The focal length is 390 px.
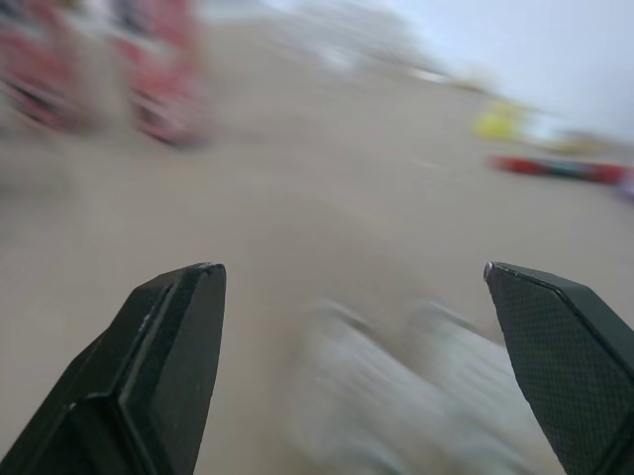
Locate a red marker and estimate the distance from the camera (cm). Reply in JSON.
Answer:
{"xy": [560, 168], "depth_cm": 39.1}

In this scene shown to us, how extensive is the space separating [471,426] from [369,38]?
19.44 inches

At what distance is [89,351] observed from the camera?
0.061 m

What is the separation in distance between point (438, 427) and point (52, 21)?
41.2 centimetres

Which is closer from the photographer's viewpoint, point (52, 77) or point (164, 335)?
point (164, 335)

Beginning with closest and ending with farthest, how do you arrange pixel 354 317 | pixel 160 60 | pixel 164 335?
1. pixel 164 335
2. pixel 354 317
3. pixel 160 60

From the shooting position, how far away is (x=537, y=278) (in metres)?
0.082

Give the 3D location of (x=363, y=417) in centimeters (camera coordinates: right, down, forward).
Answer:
(2.1, 8.5, 18.2)

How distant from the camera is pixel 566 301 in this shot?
7.2cm

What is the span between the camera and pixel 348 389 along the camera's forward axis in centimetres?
19.2

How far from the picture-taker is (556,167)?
0.392m

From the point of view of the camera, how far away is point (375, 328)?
0.221 metres

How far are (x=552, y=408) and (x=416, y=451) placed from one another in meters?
0.117

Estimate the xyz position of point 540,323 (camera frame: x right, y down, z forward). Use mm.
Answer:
(45, 17, 78)

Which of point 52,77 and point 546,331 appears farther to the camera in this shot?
point 52,77

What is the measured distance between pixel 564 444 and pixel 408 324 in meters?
0.154

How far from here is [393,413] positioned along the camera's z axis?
18.5cm

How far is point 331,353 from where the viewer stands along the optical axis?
0.205 m
